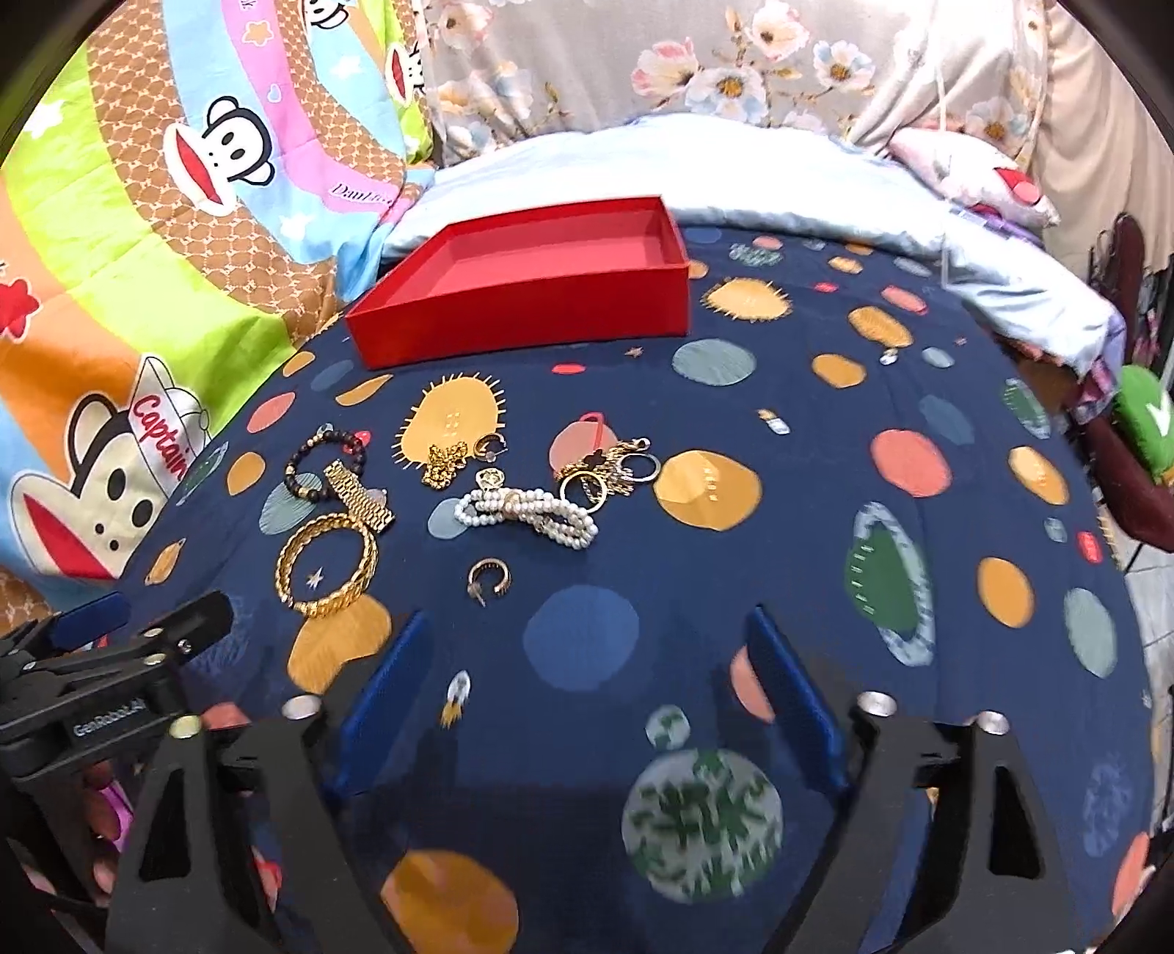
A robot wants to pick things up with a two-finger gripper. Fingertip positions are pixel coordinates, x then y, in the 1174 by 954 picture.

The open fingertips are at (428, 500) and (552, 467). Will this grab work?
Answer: Yes

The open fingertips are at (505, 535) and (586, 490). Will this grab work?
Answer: No

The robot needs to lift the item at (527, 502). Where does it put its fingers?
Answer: [[512, 547], [547, 478]]

